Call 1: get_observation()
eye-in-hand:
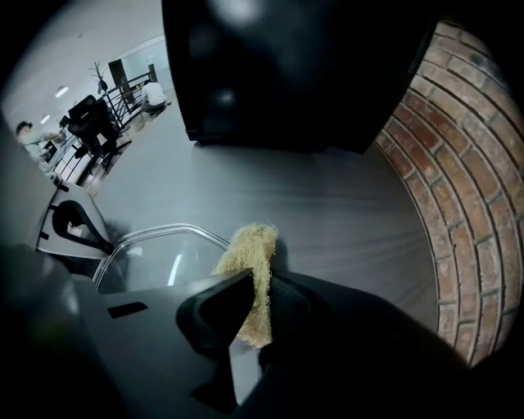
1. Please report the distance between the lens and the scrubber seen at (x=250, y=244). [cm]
11.6 cm
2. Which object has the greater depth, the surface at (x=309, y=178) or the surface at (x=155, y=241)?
the surface at (x=309, y=178)
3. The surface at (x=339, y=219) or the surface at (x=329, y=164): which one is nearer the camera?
the surface at (x=339, y=219)
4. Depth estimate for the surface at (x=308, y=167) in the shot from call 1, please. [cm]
21.6 cm
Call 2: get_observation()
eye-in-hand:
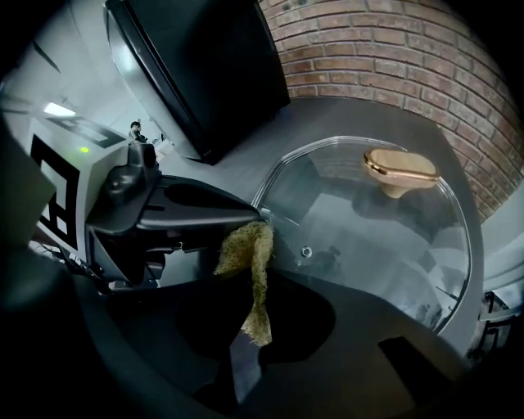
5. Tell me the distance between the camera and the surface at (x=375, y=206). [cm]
10.6 cm
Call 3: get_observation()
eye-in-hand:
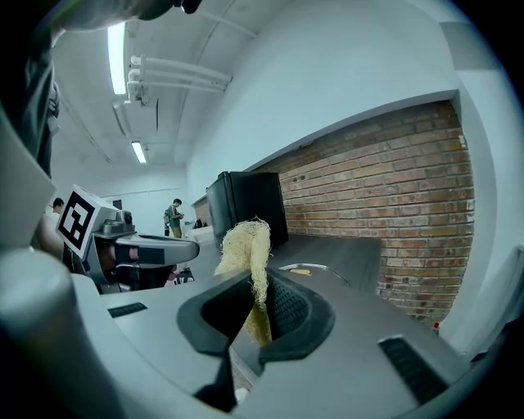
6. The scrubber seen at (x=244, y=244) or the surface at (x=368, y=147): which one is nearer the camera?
the scrubber seen at (x=244, y=244)
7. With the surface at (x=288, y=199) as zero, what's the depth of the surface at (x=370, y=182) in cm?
-47.8 cm
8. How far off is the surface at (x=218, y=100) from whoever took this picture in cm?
156.2 cm
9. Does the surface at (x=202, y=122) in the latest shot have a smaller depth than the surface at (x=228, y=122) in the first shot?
no
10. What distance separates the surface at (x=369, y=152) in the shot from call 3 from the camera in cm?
52.5 cm
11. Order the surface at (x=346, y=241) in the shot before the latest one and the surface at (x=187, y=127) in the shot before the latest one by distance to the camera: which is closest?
the surface at (x=346, y=241) in the shot before the latest one
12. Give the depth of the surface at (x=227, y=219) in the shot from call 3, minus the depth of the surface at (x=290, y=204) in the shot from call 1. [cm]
43.8 cm
